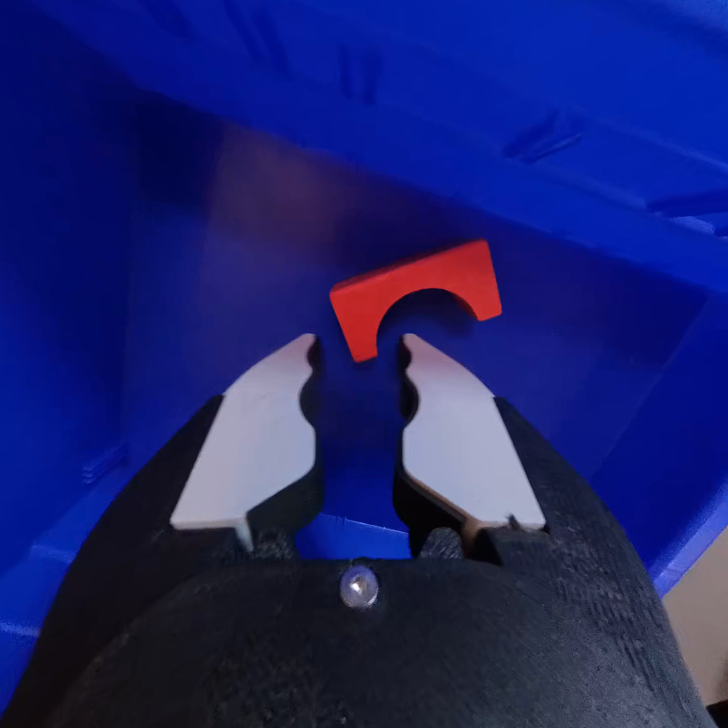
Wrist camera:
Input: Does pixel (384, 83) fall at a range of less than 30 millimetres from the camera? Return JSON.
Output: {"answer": false}
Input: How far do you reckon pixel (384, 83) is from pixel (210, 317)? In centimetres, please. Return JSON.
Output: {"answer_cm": 12.0}
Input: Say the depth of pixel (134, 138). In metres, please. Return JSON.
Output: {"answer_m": 0.129}
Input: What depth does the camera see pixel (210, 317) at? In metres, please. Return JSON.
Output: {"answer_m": 0.157}
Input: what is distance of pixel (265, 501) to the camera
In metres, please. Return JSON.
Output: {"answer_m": 0.065}
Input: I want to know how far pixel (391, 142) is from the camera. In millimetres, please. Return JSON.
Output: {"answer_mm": 106}
